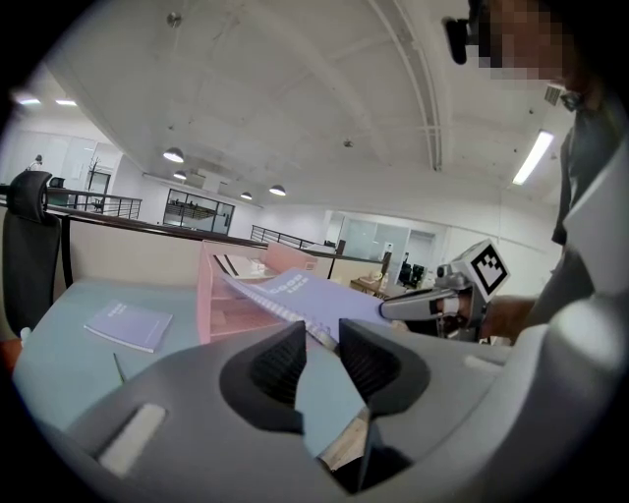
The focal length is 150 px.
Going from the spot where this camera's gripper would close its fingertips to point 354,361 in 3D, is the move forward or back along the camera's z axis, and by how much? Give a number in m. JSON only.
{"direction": "back", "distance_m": 0.022}

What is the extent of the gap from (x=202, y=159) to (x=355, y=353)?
7.057m

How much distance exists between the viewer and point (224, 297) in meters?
0.236

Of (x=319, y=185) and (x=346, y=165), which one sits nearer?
(x=346, y=165)

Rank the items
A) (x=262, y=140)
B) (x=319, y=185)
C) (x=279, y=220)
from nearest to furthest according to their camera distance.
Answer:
(x=262, y=140) < (x=319, y=185) < (x=279, y=220)

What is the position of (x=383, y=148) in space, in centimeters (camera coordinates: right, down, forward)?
(159.7, -236.4, 290.4)

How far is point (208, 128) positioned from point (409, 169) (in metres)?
5.417

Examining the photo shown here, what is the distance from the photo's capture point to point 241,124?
280.9 cm

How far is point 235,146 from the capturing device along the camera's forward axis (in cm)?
376.5

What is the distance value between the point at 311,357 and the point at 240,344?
484 millimetres

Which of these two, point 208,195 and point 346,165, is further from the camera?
point 208,195

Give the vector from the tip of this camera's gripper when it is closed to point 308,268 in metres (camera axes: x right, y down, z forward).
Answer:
(-0.033, 0.009, 0.346)

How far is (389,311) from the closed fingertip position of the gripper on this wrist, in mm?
118

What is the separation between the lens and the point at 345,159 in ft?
12.666

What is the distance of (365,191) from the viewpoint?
12.438ft

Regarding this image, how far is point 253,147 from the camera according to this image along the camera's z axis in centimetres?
382.6

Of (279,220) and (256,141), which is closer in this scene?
(256,141)

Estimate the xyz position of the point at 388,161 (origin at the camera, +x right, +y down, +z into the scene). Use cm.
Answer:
(190.3, -229.2, 330.4)

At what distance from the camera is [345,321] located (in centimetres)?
10.5

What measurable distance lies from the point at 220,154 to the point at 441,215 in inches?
266.44

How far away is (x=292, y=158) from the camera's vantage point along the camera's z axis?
4.269m

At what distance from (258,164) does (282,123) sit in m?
2.419

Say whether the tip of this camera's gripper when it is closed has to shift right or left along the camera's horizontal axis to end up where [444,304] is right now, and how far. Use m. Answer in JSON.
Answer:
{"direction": "right", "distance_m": 0.152}

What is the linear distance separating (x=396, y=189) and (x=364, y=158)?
125.5 cm

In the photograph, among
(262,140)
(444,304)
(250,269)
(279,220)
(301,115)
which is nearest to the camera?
(444,304)

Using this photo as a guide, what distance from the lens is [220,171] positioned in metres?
5.027

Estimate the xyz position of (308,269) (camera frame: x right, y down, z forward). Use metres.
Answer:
(-0.025, 0.065, 0.457)
